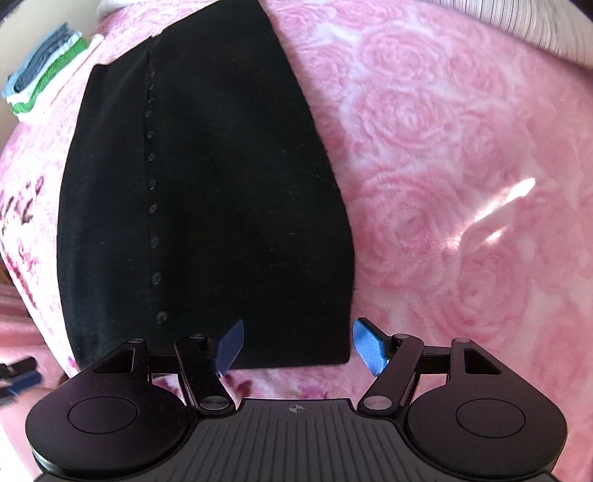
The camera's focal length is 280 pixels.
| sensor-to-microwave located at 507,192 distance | microwave not visible |
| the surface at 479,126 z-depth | 261 mm |
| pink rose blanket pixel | 445,148 |
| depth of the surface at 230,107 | 285 mm |
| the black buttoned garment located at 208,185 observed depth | 263 mm |
